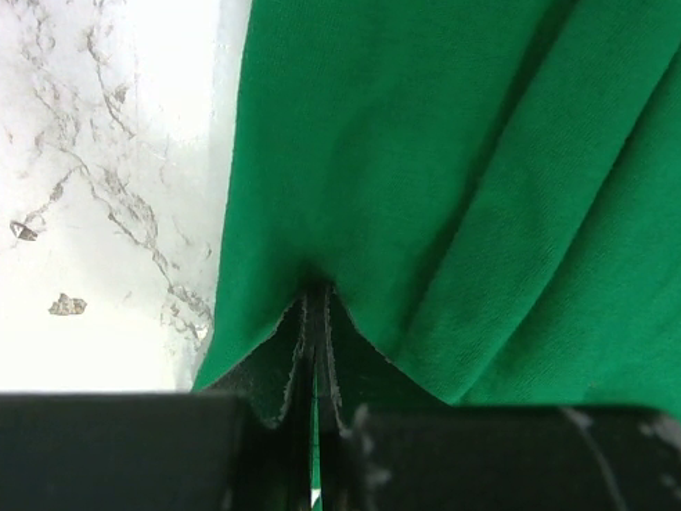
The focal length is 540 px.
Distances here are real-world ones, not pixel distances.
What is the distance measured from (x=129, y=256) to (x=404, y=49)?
3.47 inches

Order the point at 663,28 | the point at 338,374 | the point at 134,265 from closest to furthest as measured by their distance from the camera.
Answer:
the point at 338,374
the point at 663,28
the point at 134,265

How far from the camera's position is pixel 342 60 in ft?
0.388

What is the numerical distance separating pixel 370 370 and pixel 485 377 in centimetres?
7.9

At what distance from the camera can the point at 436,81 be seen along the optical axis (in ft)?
0.403

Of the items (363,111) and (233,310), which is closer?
(363,111)

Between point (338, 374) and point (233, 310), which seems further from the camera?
point (233, 310)

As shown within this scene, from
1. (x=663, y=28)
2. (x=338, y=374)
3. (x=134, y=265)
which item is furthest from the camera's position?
(x=134, y=265)

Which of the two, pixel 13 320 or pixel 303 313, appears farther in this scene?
pixel 13 320

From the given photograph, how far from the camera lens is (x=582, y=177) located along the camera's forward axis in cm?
12.8

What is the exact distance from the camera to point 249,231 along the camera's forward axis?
5.34 inches

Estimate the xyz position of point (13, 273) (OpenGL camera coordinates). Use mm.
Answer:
(-90, -5, -145)

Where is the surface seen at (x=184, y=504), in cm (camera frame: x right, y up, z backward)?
(-0.9, -1.4, -3.0)

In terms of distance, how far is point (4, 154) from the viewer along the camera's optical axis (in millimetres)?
127

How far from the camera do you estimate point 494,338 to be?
0.147 meters

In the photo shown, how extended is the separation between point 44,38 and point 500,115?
10.4 cm

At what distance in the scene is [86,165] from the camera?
129 mm

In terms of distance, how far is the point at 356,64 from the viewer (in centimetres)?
11.9

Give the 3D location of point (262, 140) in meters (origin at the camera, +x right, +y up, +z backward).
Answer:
(-0.018, 0.027, -0.125)

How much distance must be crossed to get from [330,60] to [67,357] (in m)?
0.118

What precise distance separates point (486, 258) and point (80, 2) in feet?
0.362

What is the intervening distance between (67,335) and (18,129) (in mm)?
63

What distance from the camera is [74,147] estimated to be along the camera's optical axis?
12.7 cm
